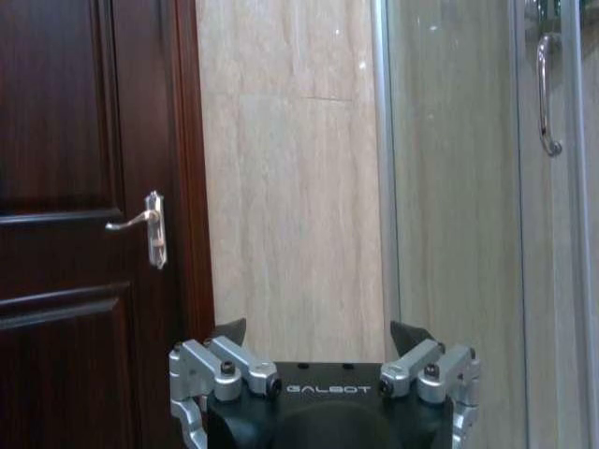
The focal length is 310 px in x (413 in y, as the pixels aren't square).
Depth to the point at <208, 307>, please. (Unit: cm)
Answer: Looks like 68.9 centimeters.
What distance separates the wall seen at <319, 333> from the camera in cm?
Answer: 81.1 centimeters or so.
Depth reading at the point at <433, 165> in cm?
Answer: Maybe 75.2 centimeters.
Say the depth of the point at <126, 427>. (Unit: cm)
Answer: I'd say 73.6 centimeters.
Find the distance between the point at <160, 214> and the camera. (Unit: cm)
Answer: Around 74.8 centimeters.
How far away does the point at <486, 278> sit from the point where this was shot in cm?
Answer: Depth: 62.6 centimeters.
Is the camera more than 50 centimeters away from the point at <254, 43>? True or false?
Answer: true
